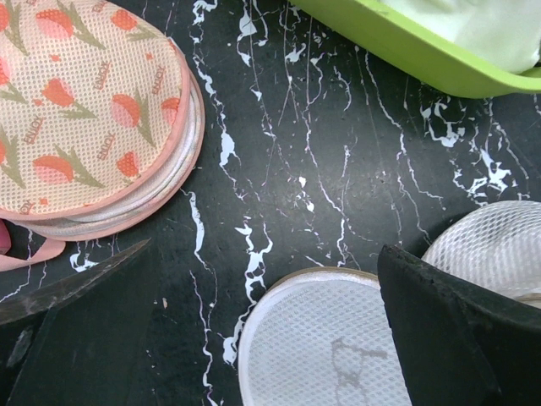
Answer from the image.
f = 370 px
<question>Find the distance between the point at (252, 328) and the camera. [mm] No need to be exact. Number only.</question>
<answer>268</answer>
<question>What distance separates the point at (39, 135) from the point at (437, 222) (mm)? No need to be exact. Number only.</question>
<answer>321</answer>
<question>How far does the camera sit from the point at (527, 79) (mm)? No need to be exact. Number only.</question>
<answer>236</answer>
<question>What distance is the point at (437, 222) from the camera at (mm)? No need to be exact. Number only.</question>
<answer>304</answer>
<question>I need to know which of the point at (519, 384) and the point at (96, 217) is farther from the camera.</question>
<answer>point at (96, 217)</answer>
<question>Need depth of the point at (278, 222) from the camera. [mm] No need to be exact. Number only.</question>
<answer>299</answer>
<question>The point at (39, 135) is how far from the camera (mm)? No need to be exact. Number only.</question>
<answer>272</answer>
